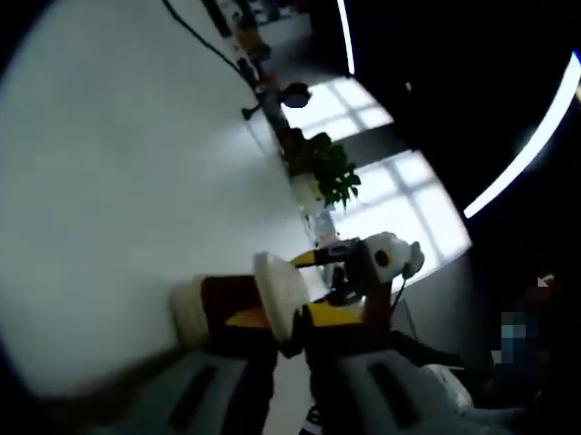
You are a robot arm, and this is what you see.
Find the depth of the surface at (368, 151).
[a] 2.87 m [b] 1.65 m
[a]
Find the depth of the surface at (328, 86).
[a] 1.22 m [b] 2.10 m [c] 3.60 m
[c]
Find the depth of the surface at (193, 145).
[a] 0.50 m [b] 0.29 m [c] 0.17 m
[c]
Find the depth of the surface at (446, 306).
[a] 0.95 m [b] 1.85 m
[b]
Find the depth of the surface at (126, 285).
[a] 0.02 m [b] 0.06 m [c] 0.03 m [d] 0.12 m
[b]
Find the depth of the surface at (353, 147).
[a] 2.94 m [b] 5.77 m
[a]
distance camera the surface at (386, 133)
[a] 2.89 m [b] 1.61 m [c] 5.17 m [d] 0.90 m
[a]
